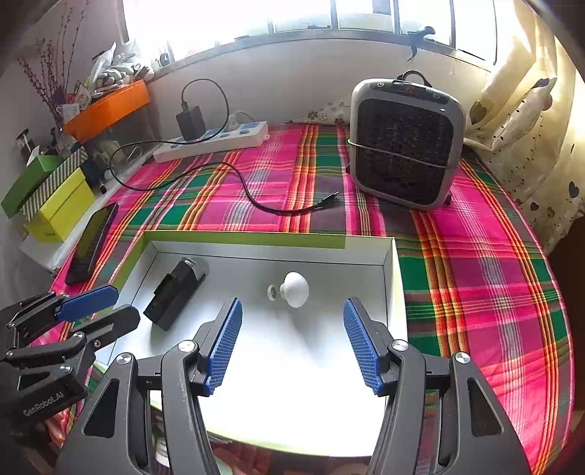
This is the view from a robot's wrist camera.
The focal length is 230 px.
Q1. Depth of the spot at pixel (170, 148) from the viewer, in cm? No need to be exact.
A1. The spot at pixel (170, 148) sits about 40 centimeters away.

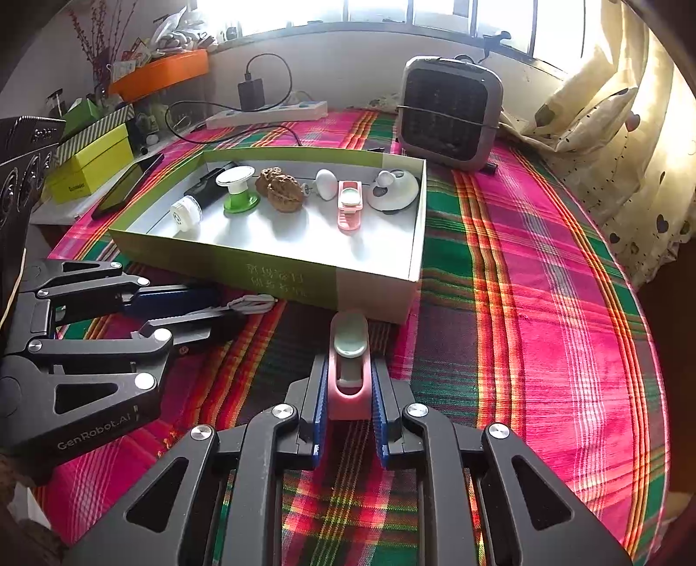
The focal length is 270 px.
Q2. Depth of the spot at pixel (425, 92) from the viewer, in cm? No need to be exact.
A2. The spot at pixel (425, 92) sits about 22 centimeters away.

